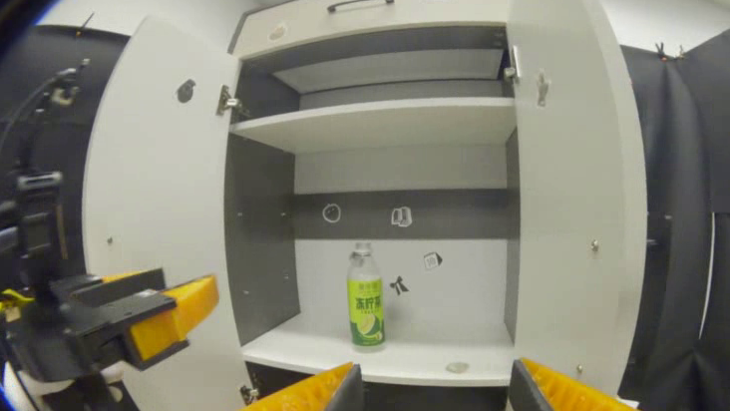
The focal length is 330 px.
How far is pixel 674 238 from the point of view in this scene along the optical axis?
0.580m

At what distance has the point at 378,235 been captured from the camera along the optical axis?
60.9 centimetres

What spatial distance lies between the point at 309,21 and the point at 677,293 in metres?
1.186

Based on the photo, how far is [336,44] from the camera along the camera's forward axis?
459 mm

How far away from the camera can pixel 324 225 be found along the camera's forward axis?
64.7 centimetres

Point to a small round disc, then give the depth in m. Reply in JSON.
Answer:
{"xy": [458, 366], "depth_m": 0.378}

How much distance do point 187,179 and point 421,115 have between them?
342mm

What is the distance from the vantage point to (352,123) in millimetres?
480

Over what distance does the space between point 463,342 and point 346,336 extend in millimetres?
205

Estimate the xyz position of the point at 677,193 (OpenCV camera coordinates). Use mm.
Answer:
(877, -82, 583)

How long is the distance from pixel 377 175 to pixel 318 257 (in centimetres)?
22.6

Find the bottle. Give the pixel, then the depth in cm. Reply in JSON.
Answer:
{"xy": [366, 307], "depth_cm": 46.1}

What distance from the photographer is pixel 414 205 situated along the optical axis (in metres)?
0.588

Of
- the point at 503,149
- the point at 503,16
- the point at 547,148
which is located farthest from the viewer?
the point at 503,149

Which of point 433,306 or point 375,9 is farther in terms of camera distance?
point 433,306

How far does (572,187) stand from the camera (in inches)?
7.42

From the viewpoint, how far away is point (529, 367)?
0.365 ft

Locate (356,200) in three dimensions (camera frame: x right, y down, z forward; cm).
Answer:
(-1.7, -1.2, 62.6)

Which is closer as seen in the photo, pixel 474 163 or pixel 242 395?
pixel 242 395
